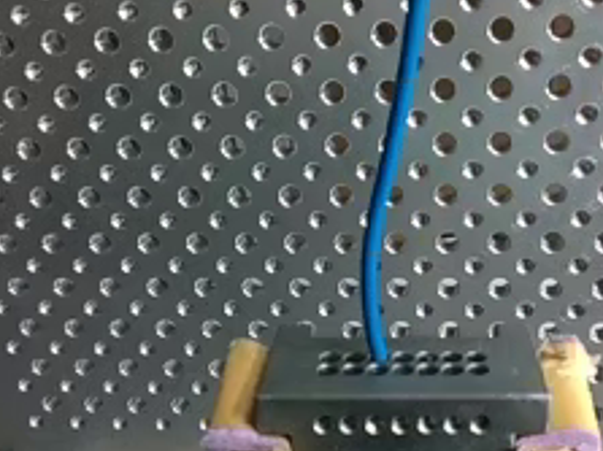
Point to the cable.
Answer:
(396,149)

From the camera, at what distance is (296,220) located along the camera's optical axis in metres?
0.320

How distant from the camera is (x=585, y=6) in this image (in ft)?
0.875

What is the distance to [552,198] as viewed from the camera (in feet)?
0.976

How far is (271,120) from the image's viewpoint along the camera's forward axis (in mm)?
305

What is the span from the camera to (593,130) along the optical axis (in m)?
0.282

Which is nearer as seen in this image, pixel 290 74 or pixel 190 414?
pixel 290 74

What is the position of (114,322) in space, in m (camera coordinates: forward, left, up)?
(0.357, 0.079, -0.042)

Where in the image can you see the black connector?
(401, 392)

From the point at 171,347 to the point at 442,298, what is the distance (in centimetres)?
11.9

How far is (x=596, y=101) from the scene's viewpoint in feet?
0.911

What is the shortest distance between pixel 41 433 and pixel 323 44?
0.227 m

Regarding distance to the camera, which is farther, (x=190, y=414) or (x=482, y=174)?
(x=190, y=414)

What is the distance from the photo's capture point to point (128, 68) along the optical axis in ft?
1.009

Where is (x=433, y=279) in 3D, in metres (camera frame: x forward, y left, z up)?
(0.318, -0.052, -0.021)

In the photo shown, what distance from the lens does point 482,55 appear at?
11.02 inches

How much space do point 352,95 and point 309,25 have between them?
1.12 inches
